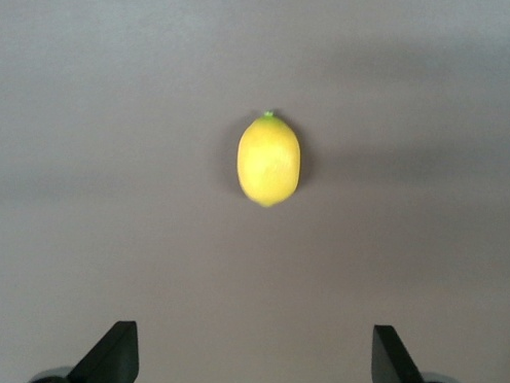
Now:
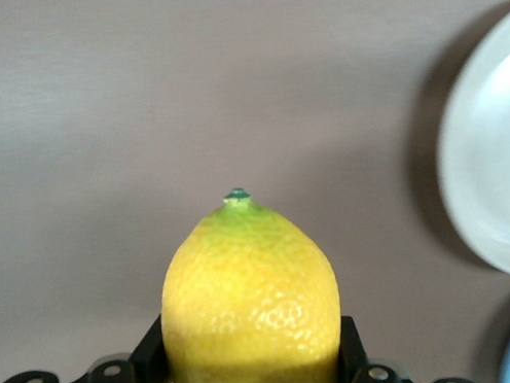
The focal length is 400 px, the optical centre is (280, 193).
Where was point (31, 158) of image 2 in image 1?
[351, 40]
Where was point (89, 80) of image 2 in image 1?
out of view
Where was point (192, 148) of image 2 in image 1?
[448, 49]
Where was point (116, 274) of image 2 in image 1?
[377, 125]
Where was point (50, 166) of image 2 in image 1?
[361, 47]
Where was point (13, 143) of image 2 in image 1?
[344, 29]
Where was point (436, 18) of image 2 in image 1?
out of view
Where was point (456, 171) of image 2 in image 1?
out of view
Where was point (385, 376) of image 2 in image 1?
on the gripper
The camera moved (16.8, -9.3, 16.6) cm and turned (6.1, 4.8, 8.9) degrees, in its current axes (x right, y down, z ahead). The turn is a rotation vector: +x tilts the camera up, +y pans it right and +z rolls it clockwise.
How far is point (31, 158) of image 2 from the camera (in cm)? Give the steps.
Same point in image 1: (351, 40)
Lens distortion: small
Corrected for the turn = (351, 40) rotated by (-6.1, -4.8, -8.9) degrees = (295, 82)
Disparity in x = 295 - 31 = 264 px
Pixels from centre = 295 - 280 = 15 px
Depth = (focal length · move right - pixels from centre · move ahead) / disparity = (400 · 16.8 - 15 · 16.6) / 264 = (6720 - 249) / 264 = 6471 / 264 = 24.5 cm
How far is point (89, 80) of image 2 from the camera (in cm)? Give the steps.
Same point in image 1: out of view, so can't triangulate
Depth by eye ≈ 23.5 cm
